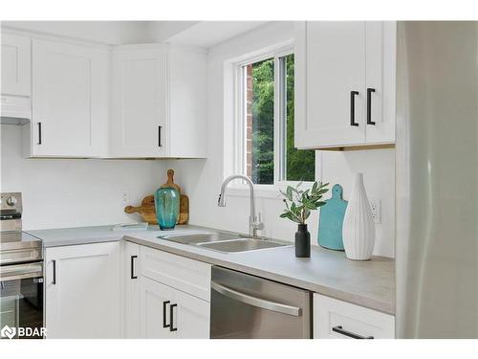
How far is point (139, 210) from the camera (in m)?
3.502
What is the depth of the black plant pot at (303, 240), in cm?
207.8
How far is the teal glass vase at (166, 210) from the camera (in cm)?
321.8
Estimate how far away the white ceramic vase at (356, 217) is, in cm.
203.3
